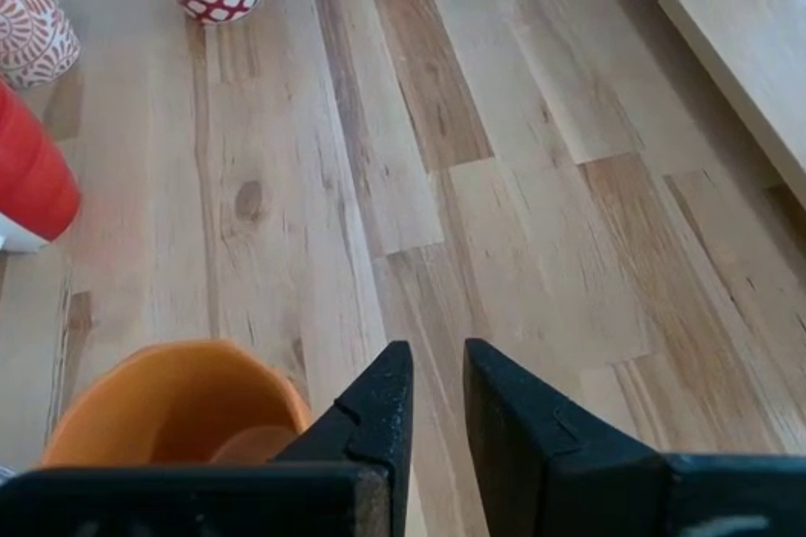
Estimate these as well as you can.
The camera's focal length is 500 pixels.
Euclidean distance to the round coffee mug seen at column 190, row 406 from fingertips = 5 in
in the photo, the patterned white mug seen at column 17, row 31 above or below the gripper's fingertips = above
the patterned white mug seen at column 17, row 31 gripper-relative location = left by 10 in, then up by 4 in, then forward by 11 in
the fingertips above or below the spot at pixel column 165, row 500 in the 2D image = above
